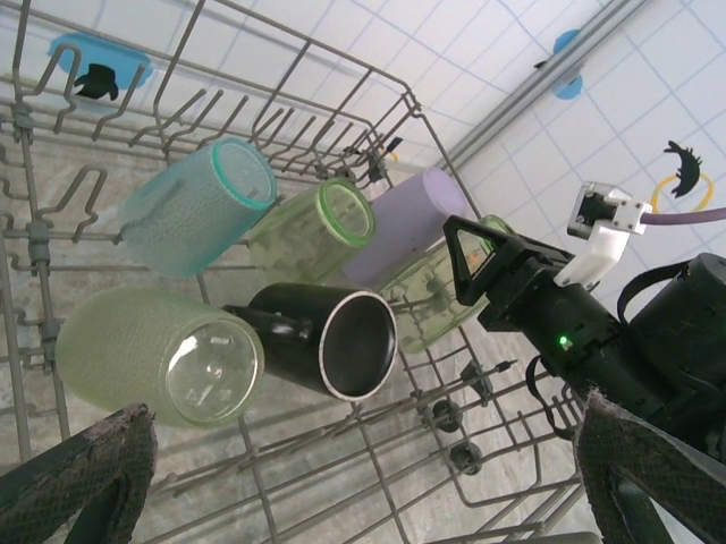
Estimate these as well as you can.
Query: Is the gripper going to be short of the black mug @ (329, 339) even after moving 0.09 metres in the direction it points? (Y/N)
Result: Y
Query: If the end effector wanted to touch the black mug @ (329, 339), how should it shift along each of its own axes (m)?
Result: Left: 0.024 metres, down: 0.103 metres and forward: 0.175 metres
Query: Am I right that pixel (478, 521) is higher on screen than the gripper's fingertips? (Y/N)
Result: N
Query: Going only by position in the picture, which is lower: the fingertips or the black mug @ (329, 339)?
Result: The fingertips
